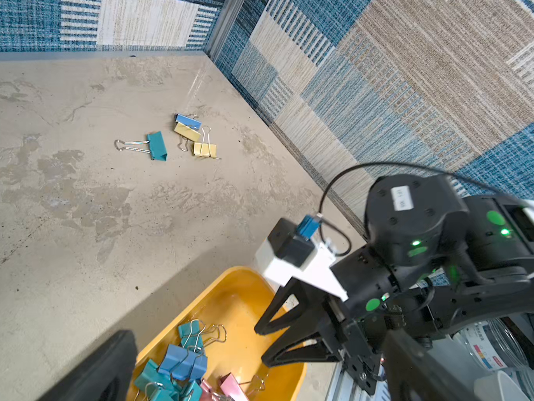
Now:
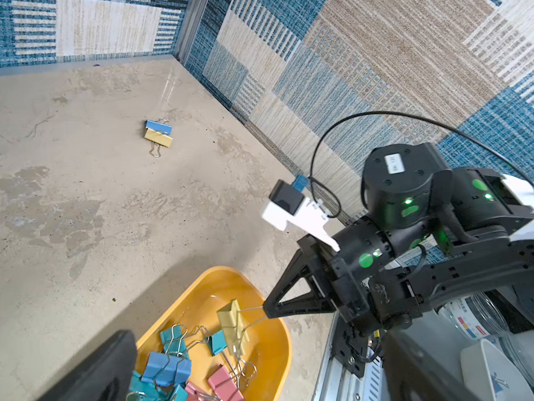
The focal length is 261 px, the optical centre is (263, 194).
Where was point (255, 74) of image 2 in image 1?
[285, 77]
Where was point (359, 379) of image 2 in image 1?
[369, 396]
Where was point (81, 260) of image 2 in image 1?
[109, 246]
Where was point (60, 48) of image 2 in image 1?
[100, 37]
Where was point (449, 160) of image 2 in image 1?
[479, 182]
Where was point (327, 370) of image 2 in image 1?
[337, 383]
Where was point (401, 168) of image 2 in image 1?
moved
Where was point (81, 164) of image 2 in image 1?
[113, 152]
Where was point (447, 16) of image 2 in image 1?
[493, 33]
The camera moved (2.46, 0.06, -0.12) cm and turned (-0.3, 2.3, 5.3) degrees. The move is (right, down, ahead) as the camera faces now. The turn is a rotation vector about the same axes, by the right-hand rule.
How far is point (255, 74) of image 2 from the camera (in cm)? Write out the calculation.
Match in image 1: (285, 77)
Lens distortion: small, but non-square pixels can throw off triangulation
Depth ≈ 72.1 cm
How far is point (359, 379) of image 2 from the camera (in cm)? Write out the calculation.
Match in image 1: (369, 396)
Lens distortion: small, but non-square pixels can throw off triangulation
Depth ≈ 46.4 cm
